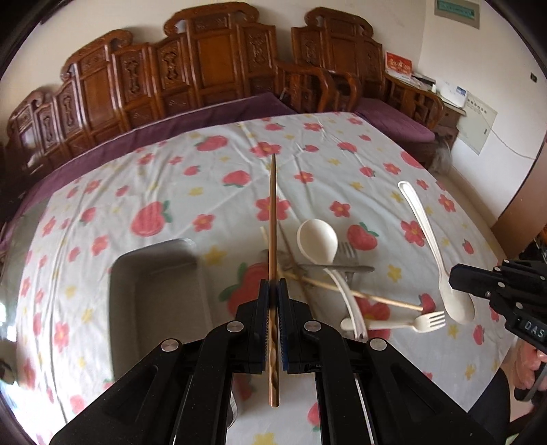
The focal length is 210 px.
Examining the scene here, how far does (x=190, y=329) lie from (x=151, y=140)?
84.4 centimetres

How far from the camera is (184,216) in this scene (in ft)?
1.05

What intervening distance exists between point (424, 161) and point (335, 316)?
123.7 cm

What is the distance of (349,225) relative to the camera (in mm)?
307

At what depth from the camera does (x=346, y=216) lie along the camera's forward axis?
319mm

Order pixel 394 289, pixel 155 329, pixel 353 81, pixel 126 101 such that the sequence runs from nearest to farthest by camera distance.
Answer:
pixel 155 329 → pixel 394 289 → pixel 353 81 → pixel 126 101

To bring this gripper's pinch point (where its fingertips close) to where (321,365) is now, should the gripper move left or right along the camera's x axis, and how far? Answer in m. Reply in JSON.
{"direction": "right", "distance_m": 0.017}

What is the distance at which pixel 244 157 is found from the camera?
16.42 inches

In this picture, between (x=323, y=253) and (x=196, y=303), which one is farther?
(x=323, y=253)

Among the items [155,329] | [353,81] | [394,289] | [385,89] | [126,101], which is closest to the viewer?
[155,329]

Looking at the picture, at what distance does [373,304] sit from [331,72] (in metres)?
0.86

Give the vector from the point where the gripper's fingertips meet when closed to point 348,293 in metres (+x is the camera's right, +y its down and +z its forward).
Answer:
(0.085, 0.033, 0.088)

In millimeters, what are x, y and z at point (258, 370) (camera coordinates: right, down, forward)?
(-5, 51, 65)

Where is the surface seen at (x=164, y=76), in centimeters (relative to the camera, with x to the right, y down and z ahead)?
(-57.6, -83.2, 77.5)

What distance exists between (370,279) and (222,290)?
192 millimetres

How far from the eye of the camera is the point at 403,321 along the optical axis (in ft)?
0.70

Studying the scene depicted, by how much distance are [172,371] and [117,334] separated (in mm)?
189

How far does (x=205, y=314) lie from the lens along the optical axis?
0.23 m

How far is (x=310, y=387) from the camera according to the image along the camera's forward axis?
17.6 cm

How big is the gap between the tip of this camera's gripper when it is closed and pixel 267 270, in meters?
0.13

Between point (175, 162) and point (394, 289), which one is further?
point (175, 162)

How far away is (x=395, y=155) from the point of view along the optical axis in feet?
1.47

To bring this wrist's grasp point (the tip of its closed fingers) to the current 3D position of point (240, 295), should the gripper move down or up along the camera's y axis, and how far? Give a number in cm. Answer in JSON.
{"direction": "down", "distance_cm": 4.0}

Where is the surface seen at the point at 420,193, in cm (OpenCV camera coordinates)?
(31.2, -8.3, 36.1)

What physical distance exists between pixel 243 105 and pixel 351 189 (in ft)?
2.71

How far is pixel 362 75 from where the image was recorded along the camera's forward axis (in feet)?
3.41

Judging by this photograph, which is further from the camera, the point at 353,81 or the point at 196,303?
the point at 353,81
